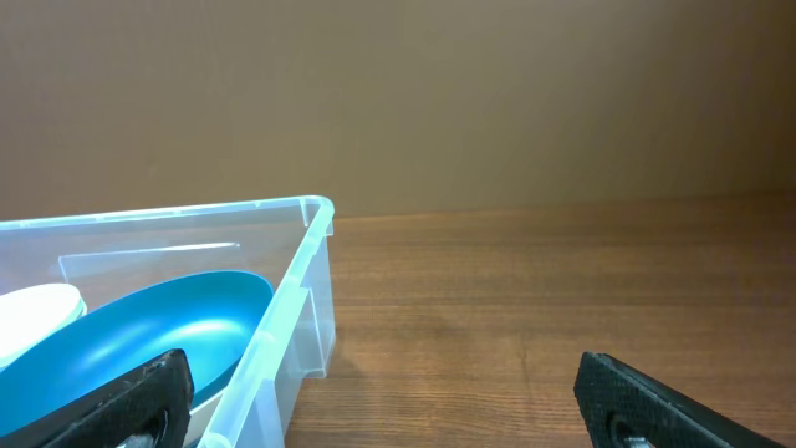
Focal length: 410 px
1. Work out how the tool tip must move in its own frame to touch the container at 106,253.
28.7 centimetres left, 12.1 centimetres down and 27.3 centimetres forward.
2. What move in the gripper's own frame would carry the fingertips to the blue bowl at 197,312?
18.5 centimetres left, 16.1 centimetres down and 23.2 centimetres forward.
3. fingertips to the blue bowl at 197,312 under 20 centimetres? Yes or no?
No.
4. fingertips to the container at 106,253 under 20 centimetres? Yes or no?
No.
